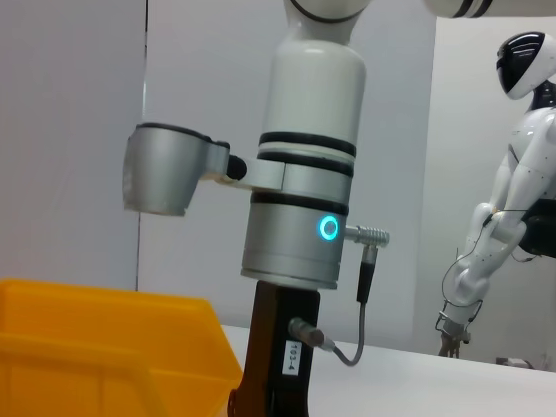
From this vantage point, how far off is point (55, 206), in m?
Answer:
Roughly 0.69 m.
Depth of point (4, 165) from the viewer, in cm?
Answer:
Maybe 60 cm.
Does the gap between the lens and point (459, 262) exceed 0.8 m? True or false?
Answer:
True.
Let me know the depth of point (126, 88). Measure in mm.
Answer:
About 821 mm from the camera.
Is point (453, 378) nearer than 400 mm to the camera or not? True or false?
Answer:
False.
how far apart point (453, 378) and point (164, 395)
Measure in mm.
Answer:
~358 mm
